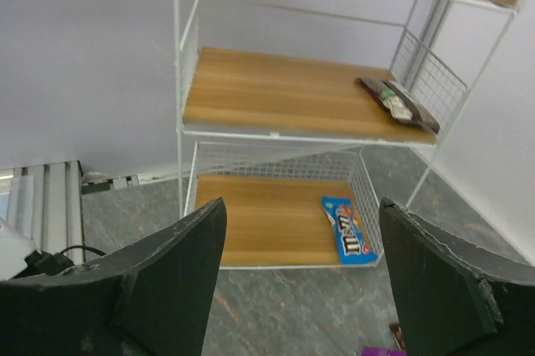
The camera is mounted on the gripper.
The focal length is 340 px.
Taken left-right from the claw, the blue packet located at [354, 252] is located 8 cm to the right.
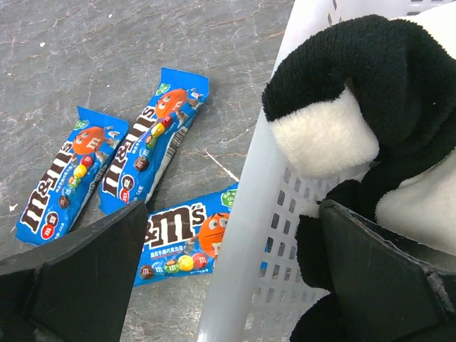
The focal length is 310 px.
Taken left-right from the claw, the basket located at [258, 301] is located 1 cm to the right.
